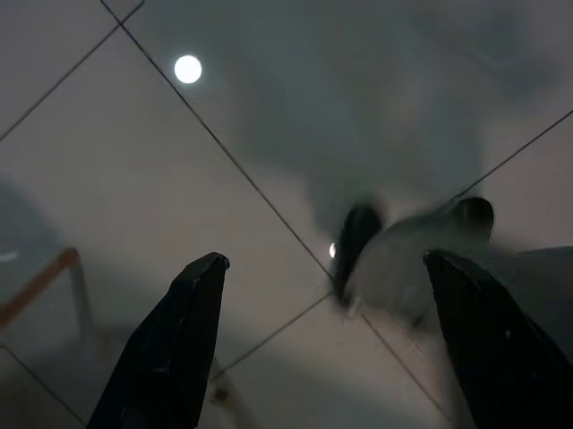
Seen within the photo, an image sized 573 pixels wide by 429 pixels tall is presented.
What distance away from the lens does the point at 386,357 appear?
0.709m

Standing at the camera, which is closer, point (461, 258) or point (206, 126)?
point (461, 258)

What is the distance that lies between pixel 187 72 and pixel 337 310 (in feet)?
1.686

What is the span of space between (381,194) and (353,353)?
0.317 meters

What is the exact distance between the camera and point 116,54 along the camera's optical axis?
0.630 m

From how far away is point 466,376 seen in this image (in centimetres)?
9.3

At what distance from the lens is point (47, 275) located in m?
0.721

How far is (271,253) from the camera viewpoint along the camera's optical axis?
2.256ft

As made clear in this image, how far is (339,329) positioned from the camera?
70.6 centimetres

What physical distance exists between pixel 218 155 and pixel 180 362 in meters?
0.609

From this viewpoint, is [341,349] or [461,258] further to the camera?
[341,349]

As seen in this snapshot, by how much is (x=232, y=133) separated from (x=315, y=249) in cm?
26.2

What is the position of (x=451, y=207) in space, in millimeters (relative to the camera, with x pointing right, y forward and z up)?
(288, 652, 10)

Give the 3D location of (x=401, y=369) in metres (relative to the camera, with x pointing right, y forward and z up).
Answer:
(0.217, 0.711, -0.307)

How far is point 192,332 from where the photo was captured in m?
0.080

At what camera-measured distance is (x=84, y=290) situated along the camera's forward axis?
0.722m

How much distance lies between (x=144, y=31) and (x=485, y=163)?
0.633 m

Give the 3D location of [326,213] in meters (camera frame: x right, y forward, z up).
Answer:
(0.065, 0.672, 0.000)

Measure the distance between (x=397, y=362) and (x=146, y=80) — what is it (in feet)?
2.311

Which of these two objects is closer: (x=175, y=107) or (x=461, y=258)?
(x=461, y=258)

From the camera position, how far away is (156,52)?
0.632m
